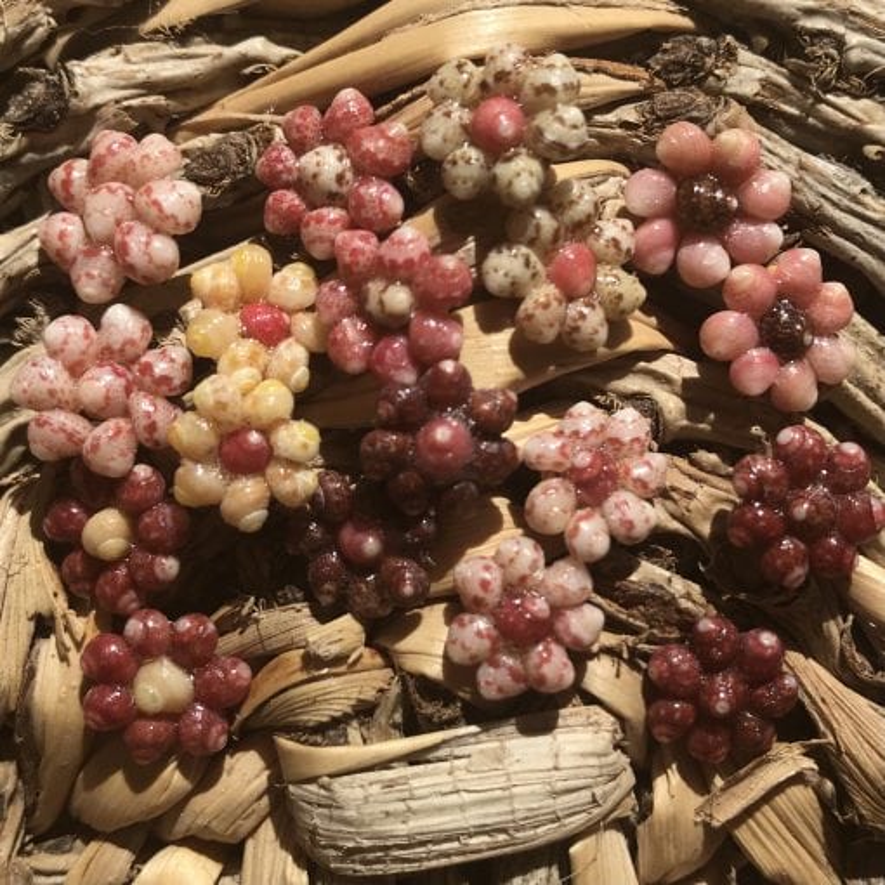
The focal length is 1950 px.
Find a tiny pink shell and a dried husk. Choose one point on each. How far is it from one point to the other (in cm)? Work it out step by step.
Tiny pink shell: pixel (655, 245), depth ≈ 23.9 cm
Dried husk: pixel (465, 793), depth ≈ 23.6 cm
Difference in the image plane ≈ 7.0 cm
Depth difference = 23.9 - 23.6 = 0.3 cm
Total distance = sqrt(difference in the image plane^2 + depth difference^2) = sqrt(7.0^2 + 0.3^2) = 7.0 cm
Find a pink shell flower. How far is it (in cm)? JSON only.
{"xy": [707, 205], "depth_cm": 23.5}
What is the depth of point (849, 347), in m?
0.24
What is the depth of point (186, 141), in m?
0.25
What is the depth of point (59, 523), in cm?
24.1
